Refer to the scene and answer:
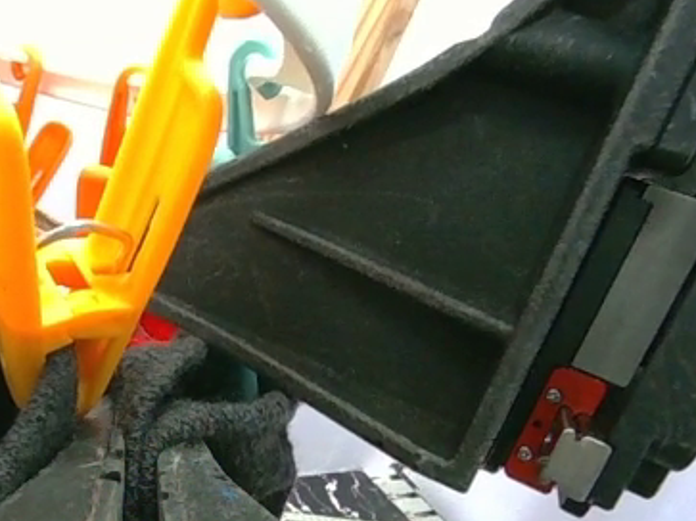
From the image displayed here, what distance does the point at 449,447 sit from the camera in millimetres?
128

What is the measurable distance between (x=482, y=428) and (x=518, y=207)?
3.3cm

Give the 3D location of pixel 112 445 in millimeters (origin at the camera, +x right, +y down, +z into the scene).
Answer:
(-34, 27, 114)

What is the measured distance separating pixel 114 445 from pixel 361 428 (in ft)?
0.126

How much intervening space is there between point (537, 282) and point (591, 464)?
1.07 inches

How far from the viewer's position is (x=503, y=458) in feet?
0.454

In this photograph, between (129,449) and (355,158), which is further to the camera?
(355,158)

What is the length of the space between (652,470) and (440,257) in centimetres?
4.3

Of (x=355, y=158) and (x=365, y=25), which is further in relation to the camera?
(x=365, y=25)

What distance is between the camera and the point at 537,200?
0.426 feet

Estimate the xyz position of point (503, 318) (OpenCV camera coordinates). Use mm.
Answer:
(22, 9, 129)

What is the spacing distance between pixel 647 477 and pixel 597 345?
20 millimetres

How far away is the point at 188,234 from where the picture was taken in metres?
0.147

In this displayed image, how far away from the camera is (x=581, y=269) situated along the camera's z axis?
131 millimetres

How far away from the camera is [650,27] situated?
12.3 centimetres

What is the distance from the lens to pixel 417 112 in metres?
0.135

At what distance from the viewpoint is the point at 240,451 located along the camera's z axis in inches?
5.10

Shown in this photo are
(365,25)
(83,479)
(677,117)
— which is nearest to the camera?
(83,479)

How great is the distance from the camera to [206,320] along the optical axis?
0.144 metres

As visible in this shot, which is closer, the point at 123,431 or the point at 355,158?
the point at 123,431

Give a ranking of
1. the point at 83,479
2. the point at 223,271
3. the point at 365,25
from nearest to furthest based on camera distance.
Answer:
the point at 83,479
the point at 223,271
the point at 365,25

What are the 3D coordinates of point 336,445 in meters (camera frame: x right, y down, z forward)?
(-0.014, 0.195, 0.882)

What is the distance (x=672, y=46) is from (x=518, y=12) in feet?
0.068
